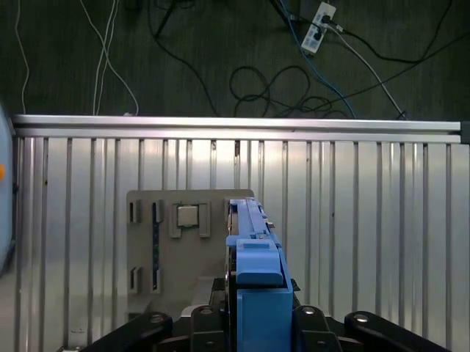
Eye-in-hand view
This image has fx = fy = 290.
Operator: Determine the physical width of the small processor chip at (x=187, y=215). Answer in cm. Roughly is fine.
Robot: Around 3 cm.
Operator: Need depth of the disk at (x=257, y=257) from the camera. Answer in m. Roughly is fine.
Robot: Around 0.12 m.
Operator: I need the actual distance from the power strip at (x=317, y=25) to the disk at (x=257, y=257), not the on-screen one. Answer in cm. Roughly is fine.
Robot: Around 145 cm.
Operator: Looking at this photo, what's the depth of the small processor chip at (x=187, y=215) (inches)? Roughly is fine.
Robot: Around 18 in.
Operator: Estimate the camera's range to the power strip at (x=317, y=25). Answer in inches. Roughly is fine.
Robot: Around 52 in.
